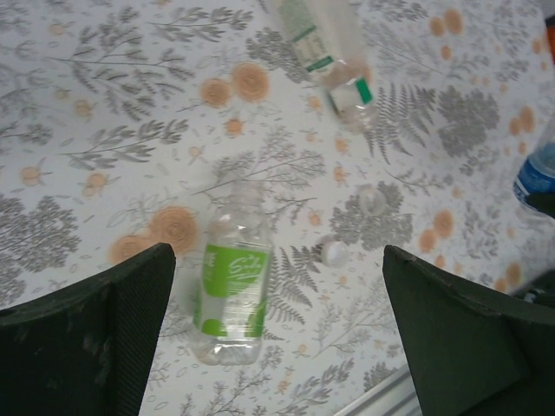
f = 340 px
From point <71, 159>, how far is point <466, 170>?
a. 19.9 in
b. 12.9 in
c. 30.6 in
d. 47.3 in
a. 19.9 in
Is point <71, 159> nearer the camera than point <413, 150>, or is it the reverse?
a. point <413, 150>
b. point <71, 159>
b. point <71, 159>
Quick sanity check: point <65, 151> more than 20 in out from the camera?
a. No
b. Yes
a. No
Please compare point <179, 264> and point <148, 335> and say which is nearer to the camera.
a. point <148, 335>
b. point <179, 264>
a. point <148, 335>
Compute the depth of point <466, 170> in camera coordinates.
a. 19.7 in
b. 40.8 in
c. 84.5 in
a. 19.7 in
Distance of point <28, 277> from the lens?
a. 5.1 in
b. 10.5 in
b. 10.5 in
